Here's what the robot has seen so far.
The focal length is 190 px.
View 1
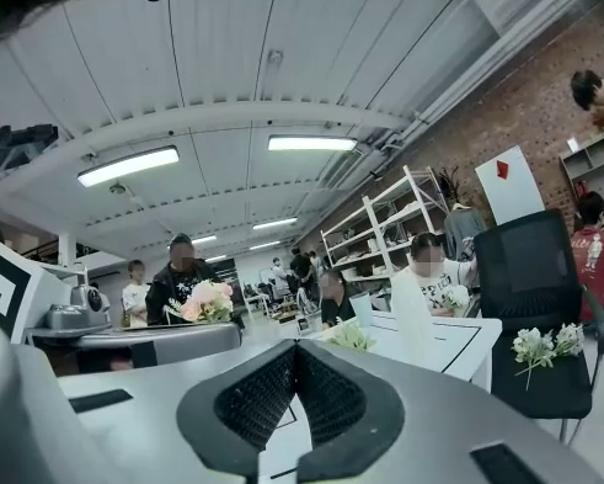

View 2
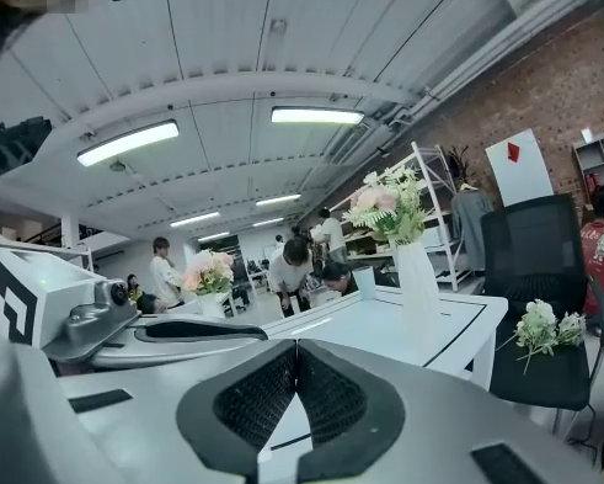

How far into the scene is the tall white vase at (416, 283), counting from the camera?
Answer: 0.31 meters
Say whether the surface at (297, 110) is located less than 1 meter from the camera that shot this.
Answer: no
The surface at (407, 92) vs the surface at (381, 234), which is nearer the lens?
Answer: the surface at (381, 234)
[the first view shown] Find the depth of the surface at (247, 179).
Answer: 3.14 meters
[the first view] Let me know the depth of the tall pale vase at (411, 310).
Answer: 0.32 meters
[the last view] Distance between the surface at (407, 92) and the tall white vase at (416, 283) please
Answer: 3.16 meters
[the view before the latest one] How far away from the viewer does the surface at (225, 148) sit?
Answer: 2.24 meters
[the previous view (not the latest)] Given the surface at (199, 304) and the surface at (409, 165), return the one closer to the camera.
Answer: the surface at (199, 304)
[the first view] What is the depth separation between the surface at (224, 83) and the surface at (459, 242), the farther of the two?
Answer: 0.47 meters
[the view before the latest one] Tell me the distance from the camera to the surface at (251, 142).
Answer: 2.29 meters
